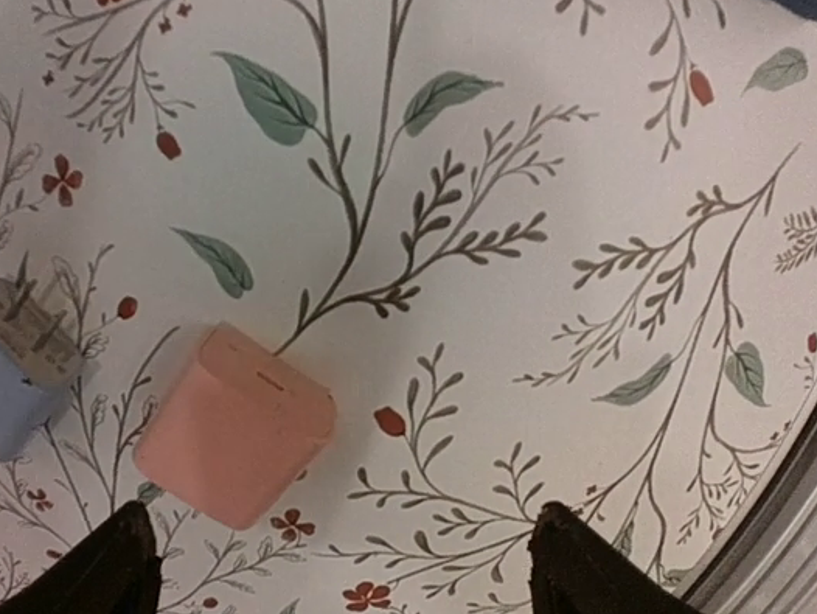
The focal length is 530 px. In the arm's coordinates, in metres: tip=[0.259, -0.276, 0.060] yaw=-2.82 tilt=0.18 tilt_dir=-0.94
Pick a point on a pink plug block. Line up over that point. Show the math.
Pink plug block: pixel (244, 420)
Going straight down, the gripper lands at: (354, 393)
Gap right in the picture ≈ -0.025 m
Gap up in the picture ≈ 0.006 m (measured parallel to the ground, though from here the point appears below the landing spot)
Picture right, in the arm's axes = (cos(yaw), sin(yaw)) = (cos(-2.82), sin(-2.82)) = (-0.949, -0.316)
Picture up, in the arm's axes = (-sin(yaw), cos(yaw)) = (0.316, -0.949)
Move = gap right × picture right + gap up × picture up = -0.025 × (-0.949, -0.316) + 0.006 × (0.316, -0.949) = (0.026, 0.002) m
Target = tip + move = (0.259, -0.276) + (0.026, 0.002) = (0.285, -0.274) m
Distance to move = √(0.026² + 0.002²) = 0.026 m
Lined up before the move (within 0.02 m)? 0.026 ≥ 0.02, so no
